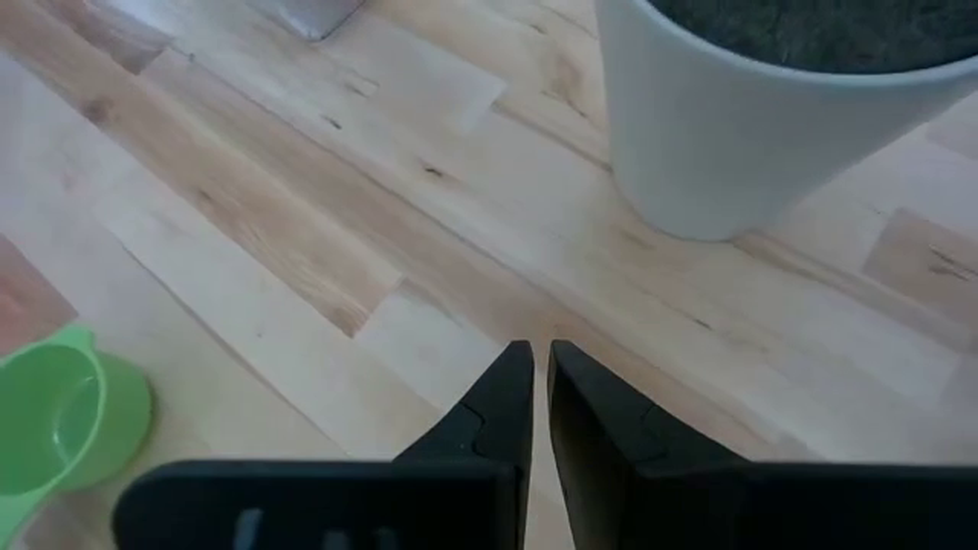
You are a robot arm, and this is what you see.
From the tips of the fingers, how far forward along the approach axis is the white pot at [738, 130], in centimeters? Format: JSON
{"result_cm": 6.3}
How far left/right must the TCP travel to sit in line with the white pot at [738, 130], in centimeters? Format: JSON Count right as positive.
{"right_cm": 6.4}
